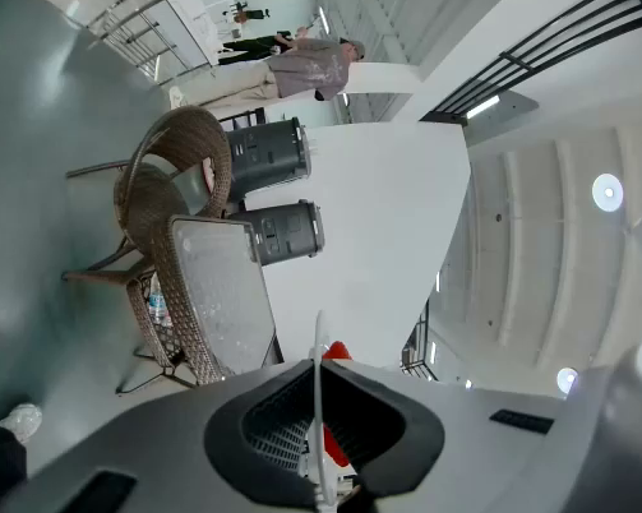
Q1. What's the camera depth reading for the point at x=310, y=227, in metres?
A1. About 1.78 m.

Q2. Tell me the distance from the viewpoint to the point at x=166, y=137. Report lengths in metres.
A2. About 0.49 m.

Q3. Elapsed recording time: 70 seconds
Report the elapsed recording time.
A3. 70 seconds

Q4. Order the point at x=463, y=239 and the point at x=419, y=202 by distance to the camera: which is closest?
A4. The point at x=419, y=202.

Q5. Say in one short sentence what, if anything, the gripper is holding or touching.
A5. A thin, whitish object seen edge-on appears to be between the gripper's black jaws.

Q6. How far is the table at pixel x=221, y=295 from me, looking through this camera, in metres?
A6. About 0.52 m.

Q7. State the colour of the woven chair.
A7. Brown

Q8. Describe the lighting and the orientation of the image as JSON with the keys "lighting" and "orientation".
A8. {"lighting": "bright indoor", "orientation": "rotated sideways"}

